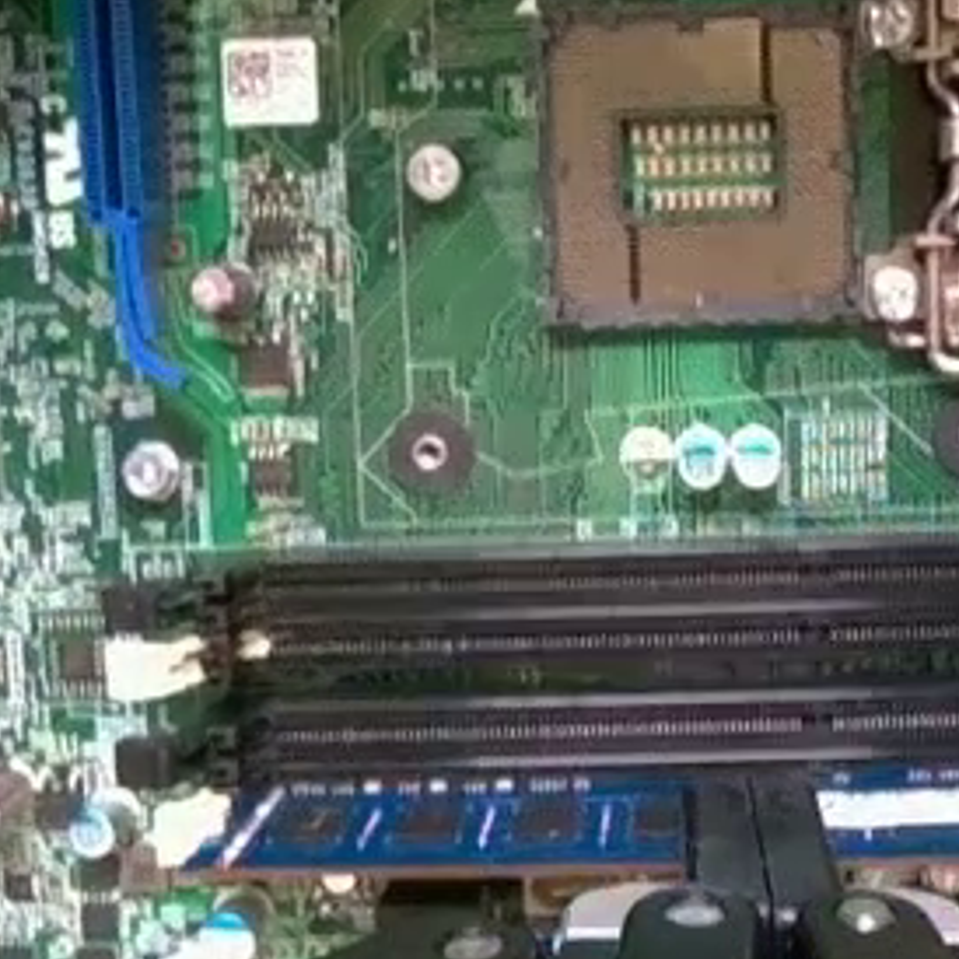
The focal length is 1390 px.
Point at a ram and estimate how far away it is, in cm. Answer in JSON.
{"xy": [442, 824], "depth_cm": 17.7}
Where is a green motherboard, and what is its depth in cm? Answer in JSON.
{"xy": [400, 337], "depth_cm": 18.9}
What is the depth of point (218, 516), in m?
0.192
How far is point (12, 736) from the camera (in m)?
0.196
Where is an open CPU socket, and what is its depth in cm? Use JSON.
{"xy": [705, 162], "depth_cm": 18.5}
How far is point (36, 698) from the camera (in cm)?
19.5
